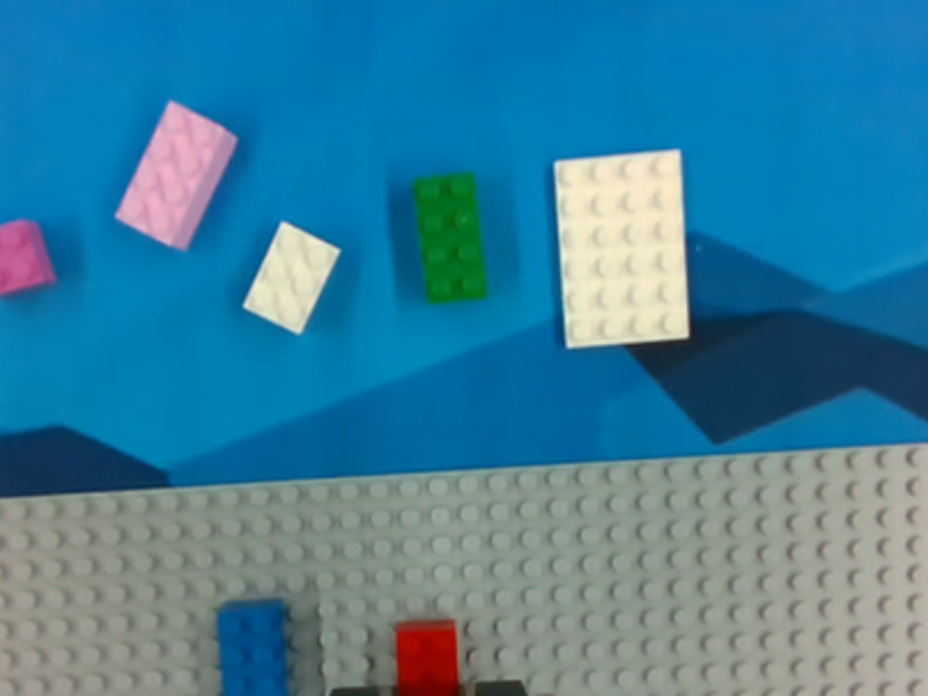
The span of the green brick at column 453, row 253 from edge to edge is 1.5 cm.
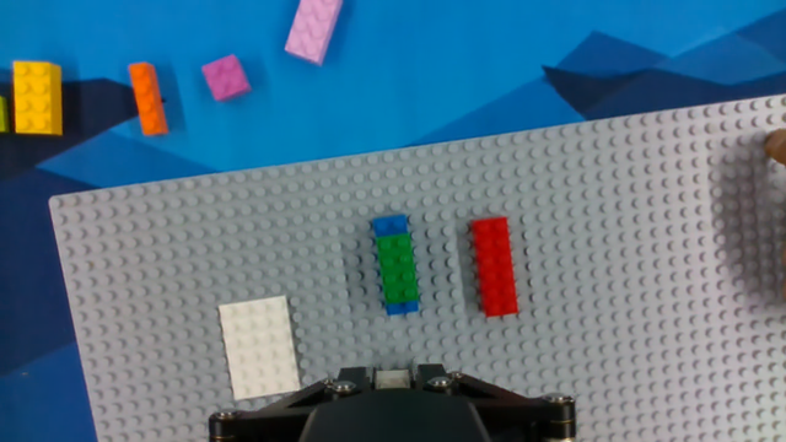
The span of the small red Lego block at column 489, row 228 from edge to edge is 1.6 cm.
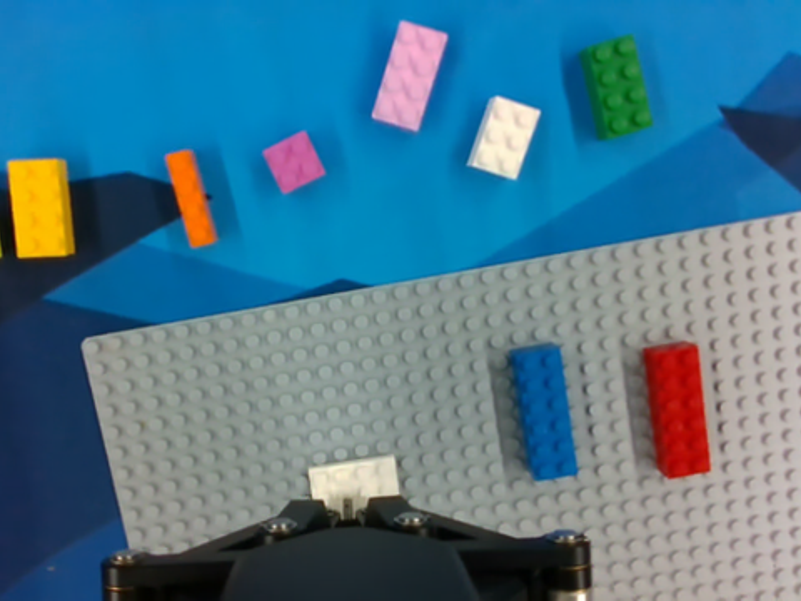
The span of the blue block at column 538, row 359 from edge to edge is 1.7 cm.
